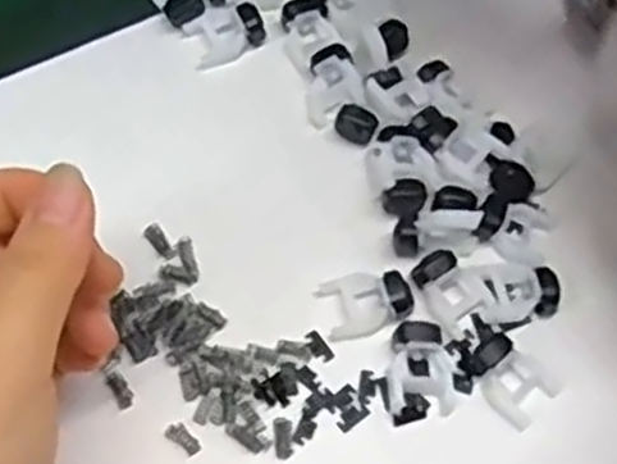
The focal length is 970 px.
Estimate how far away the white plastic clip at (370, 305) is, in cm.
33.9
